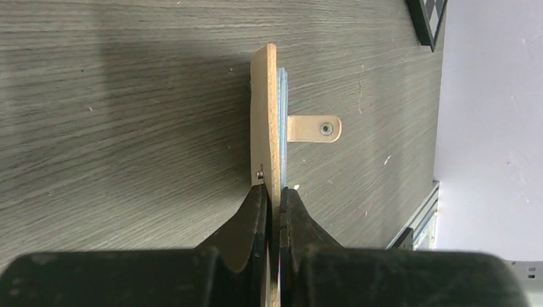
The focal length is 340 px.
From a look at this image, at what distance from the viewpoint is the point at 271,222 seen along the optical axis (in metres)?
0.12

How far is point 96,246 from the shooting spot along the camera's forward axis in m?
0.18

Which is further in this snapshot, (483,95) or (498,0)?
(483,95)

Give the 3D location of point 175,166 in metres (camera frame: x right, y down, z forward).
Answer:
(-0.058, 0.008, 0.208)

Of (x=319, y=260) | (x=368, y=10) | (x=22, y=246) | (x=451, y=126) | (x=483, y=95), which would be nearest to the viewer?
(x=319, y=260)

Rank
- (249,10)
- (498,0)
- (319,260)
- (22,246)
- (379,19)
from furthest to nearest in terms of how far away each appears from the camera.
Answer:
(498,0) → (379,19) → (249,10) → (22,246) → (319,260)

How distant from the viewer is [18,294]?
32 millimetres

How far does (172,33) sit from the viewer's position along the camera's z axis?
0.633ft

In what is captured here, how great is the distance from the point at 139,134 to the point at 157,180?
29 mm

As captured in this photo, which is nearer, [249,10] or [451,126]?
[249,10]

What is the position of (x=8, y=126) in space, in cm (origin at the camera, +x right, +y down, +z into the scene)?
(-10.7, -1.1, 14.1)

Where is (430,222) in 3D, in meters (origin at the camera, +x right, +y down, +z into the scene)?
(0.352, 0.152, 0.753)

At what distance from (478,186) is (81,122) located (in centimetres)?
76.8

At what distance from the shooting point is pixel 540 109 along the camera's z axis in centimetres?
60.9

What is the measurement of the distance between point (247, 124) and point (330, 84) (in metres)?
0.12

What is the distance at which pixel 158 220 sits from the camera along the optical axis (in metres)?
0.20

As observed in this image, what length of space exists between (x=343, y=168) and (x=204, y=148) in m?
0.21

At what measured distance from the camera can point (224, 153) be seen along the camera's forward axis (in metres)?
0.24

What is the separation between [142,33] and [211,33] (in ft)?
0.16

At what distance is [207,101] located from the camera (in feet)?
0.72

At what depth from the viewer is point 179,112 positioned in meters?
0.20

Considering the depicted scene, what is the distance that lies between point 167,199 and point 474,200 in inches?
28.52
